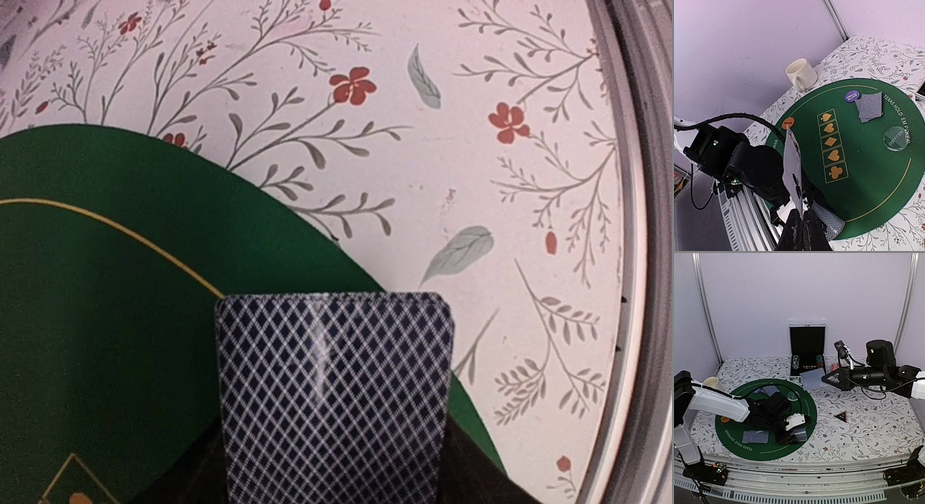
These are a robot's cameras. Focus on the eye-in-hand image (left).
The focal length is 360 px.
Relative to the gripper, where exactly is the blue-backed playing card at column 334, row 405: left/right, above/below, ahead/behind?
Left by 0.0 cm, up by 2.3 cm, back by 1.0 cm

